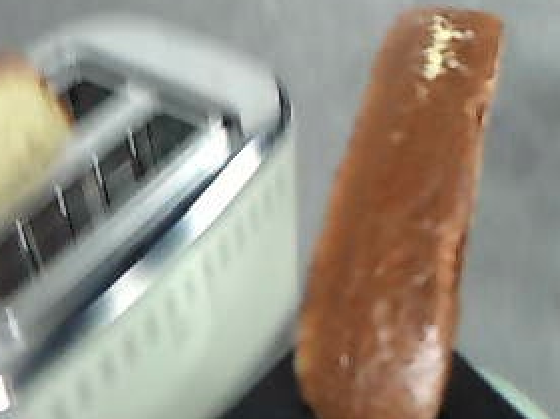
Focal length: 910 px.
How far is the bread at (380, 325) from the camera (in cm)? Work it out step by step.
Real size ≈ 1.7 cm
Edges: (300, 314), (453, 336)
Size in the image = √((453 - 300)² + (336 - 314)²) = 155 px
Distance = focal length × real size / size in the image = 910 × 1.7 / 155 = 10.0 cm
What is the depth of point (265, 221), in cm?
47.4
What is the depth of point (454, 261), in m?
0.099
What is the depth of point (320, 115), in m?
0.740
